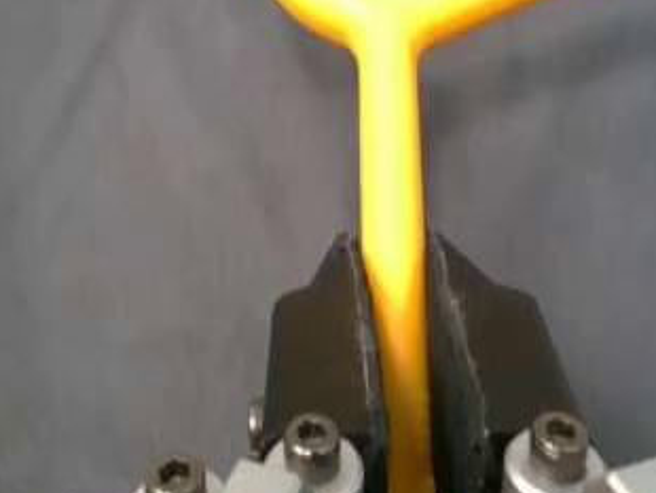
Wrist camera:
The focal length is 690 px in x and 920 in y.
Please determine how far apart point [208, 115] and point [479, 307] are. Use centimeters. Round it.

~9 centimeters.

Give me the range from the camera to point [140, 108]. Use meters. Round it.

~0.17 meters.

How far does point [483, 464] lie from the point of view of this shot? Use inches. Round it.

~4 inches.

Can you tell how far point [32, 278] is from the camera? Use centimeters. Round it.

~16 centimeters.

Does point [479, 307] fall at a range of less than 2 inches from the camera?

No.

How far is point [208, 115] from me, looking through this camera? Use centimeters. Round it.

~17 centimeters.

